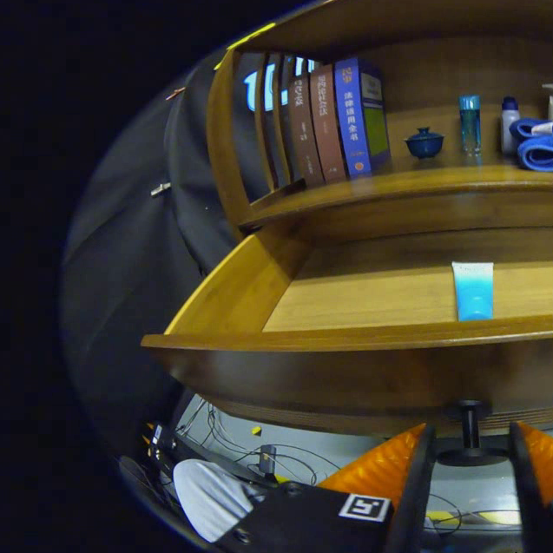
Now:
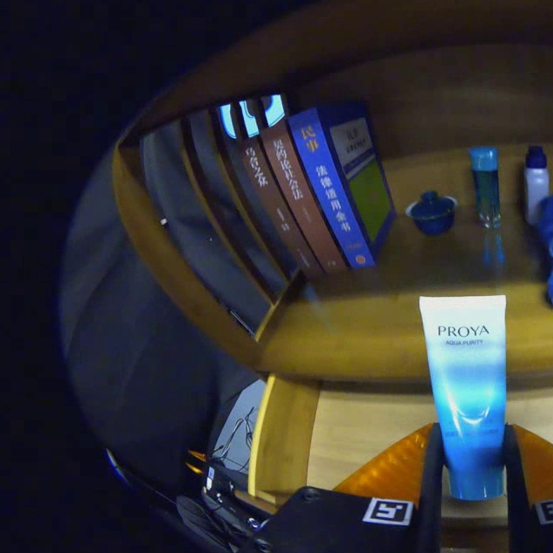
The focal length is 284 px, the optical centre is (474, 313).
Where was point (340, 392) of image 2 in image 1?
[312, 279]
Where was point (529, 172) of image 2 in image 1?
[505, 113]
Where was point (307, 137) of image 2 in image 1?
[345, 74]
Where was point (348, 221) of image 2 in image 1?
[357, 133]
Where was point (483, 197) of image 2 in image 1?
[468, 133]
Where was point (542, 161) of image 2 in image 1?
[514, 106]
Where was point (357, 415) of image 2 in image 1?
[324, 293]
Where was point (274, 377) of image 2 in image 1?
[255, 235]
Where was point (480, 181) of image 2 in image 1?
[465, 120]
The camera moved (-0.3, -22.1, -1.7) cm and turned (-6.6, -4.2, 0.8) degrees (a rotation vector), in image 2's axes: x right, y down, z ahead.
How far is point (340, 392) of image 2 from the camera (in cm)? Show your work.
Same point in image 1: (312, 279)
Lens distortion: too large to triangulate
Depth ≈ 36.4 cm
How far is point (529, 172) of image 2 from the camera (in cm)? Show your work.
Same point in image 1: (505, 113)
Lens distortion: too large to triangulate
Depth ≈ 33.1 cm
